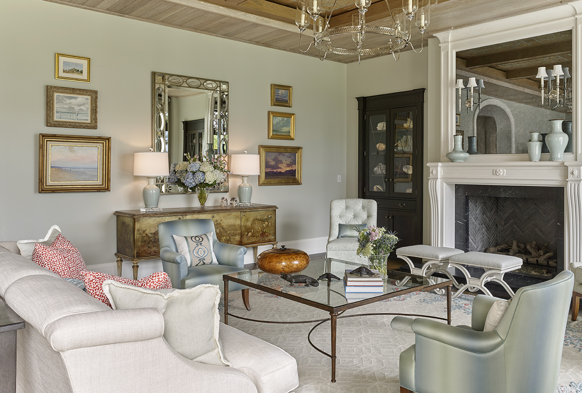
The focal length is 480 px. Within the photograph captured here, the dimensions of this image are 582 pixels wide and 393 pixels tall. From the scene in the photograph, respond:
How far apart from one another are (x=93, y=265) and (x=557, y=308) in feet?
14.3

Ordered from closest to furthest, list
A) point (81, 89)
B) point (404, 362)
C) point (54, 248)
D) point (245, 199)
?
point (404, 362) < point (54, 248) < point (81, 89) < point (245, 199)

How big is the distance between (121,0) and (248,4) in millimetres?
1288

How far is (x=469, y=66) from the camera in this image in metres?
5.43

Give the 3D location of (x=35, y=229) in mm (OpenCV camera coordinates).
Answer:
(-2484, 316, 4645)

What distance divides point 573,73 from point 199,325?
447cm

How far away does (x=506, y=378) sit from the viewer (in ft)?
6.41

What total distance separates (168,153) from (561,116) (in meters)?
4.10

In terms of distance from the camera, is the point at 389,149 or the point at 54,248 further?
the point at 389,149

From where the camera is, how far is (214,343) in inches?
73.4

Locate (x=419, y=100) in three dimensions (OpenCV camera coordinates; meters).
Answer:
(1.70, -1.27, 6.31)

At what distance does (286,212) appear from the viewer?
21.9 ft

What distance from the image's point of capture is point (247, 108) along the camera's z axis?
6.20 metres

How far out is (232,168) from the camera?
232 inches

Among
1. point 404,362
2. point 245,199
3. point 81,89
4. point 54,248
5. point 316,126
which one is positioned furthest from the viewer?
point 316,126

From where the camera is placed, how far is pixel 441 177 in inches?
221

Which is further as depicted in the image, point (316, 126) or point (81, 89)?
point (316, 126)

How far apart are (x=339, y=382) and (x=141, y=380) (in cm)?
148

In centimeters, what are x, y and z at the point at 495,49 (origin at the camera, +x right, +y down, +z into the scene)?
(222, -160, 521)

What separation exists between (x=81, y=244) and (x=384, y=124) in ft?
13.9

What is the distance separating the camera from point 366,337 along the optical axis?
3502 millimetres

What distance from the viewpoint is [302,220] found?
6.88m

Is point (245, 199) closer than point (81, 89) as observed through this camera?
No
